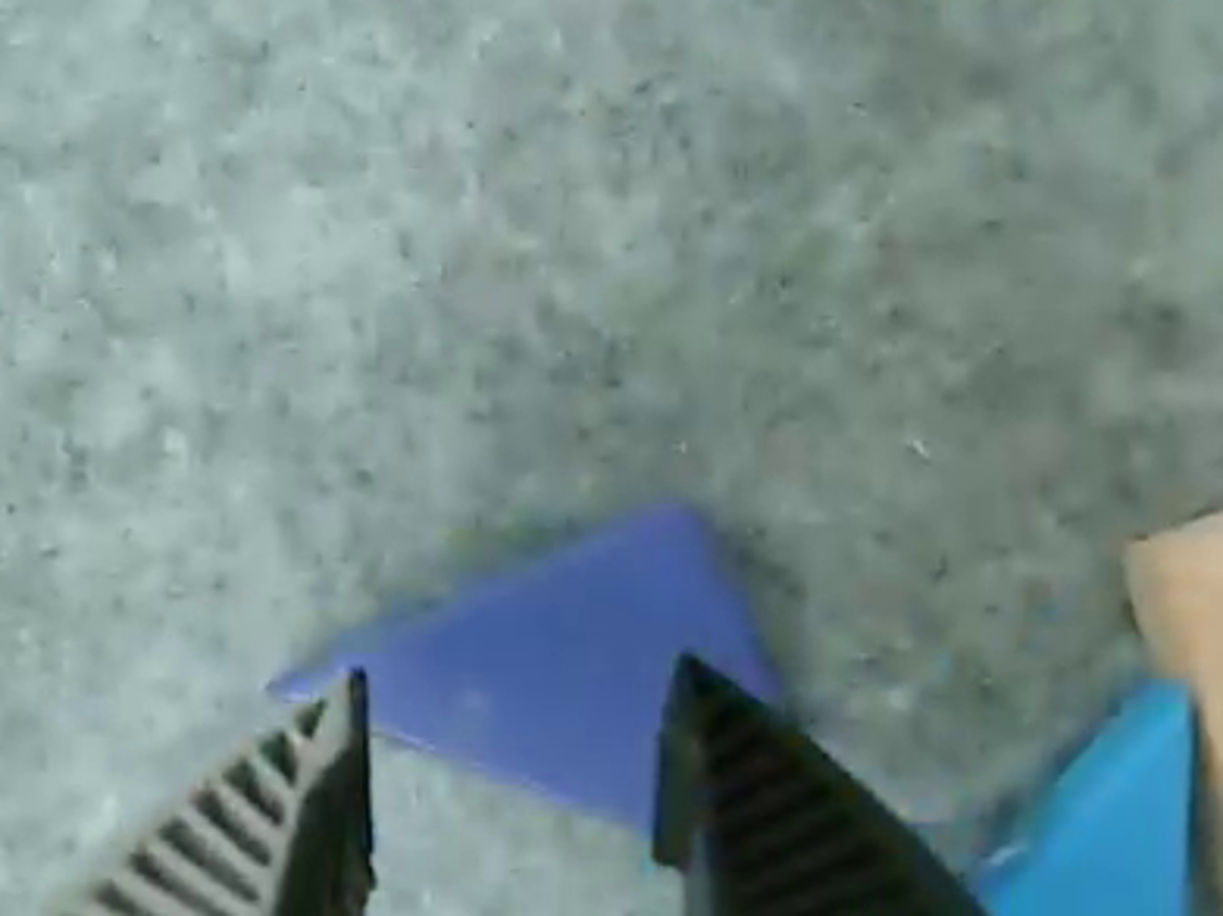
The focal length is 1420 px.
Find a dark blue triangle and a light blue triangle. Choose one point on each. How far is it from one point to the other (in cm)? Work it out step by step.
Dark blue triangle: at (530, 683), depth ≈ 14.3 cm
Light blue triangle: at (1086, 895), depth ≈ 13.9 cm
Offset across the image ≈ 5.8 cm
Depth offset = 14.3 - 13.9 = 0.4 cm
Straight-line distance = √(offset across the image² + depth offset²) = √(5.8² + 0.4²) = 5.8 cm
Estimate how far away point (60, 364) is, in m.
0.14
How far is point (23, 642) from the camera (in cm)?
14.8
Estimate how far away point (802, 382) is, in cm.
15.0
